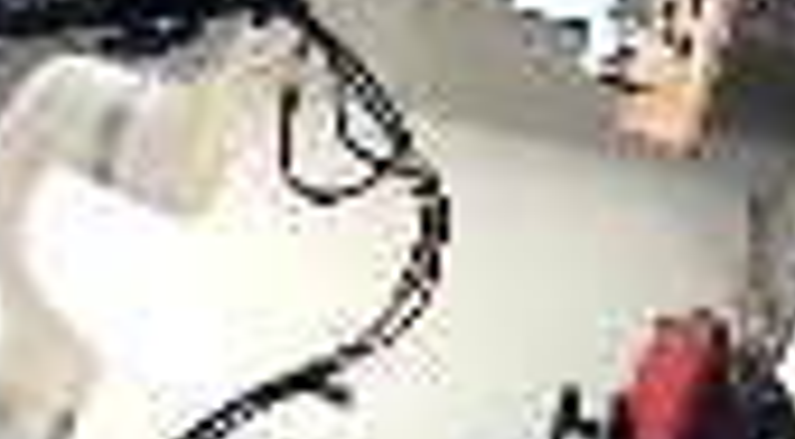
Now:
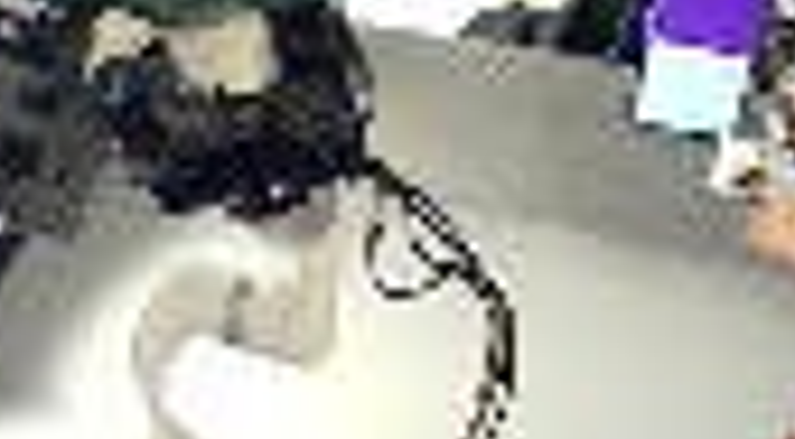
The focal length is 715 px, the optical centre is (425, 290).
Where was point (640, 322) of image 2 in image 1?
[512, 208]
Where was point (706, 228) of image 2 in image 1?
[575, 113]
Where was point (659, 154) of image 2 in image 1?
[533, 39]
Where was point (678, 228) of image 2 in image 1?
[547, 113]
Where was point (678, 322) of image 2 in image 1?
[549, 208]
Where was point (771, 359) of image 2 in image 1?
[638, 241]
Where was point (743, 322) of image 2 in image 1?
[610, 205]
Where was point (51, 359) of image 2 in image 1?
out of view
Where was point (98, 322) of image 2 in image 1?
out of view
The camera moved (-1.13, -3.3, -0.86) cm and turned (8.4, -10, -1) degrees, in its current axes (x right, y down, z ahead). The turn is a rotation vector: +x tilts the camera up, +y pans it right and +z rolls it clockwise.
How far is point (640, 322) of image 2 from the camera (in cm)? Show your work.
In image 1: (512, 208)
Lens distortion: small
With the camera's turn undone = (512, 208) rotated by (-8.4, 10, 1) degrees = (643, 315)
Shift in y = 315 − 322 = -7 px, too small to triangulate
Depth ≈ 279.3 cm
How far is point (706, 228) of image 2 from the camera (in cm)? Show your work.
In image 1: (575, 113)
Lens distortion: too large to triangulate
Depth ≈ 286.0 cm
